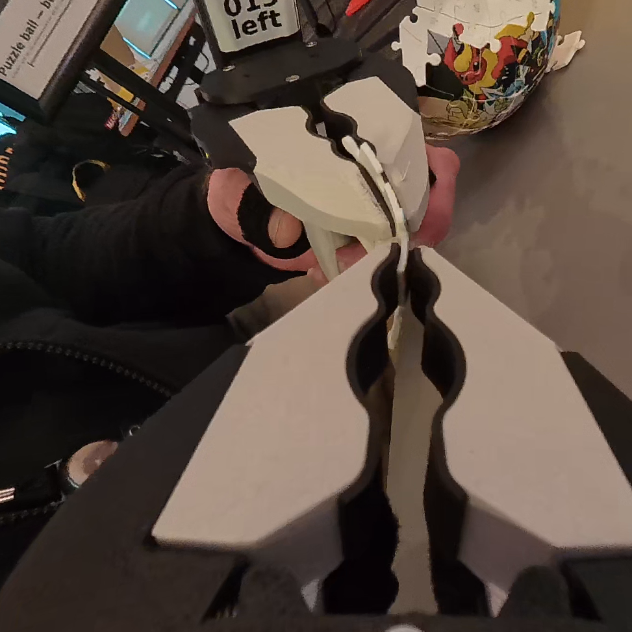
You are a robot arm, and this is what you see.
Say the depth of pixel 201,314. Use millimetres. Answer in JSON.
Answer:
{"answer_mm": 378}
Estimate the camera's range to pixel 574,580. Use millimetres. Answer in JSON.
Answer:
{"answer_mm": 57}
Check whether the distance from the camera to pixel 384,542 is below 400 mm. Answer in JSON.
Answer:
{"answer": true}
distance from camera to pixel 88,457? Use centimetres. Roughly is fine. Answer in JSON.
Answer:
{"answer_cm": 26}
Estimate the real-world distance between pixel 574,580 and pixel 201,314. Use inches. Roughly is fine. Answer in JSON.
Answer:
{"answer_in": 13}
